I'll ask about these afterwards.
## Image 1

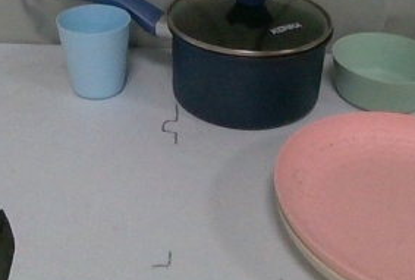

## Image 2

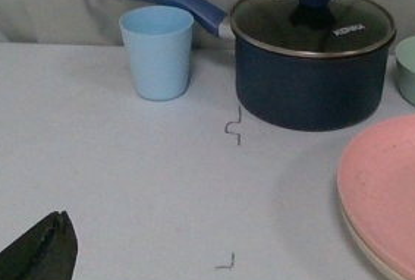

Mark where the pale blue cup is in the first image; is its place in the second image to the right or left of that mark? right
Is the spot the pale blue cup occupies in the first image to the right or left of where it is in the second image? left
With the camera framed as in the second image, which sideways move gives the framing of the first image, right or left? right
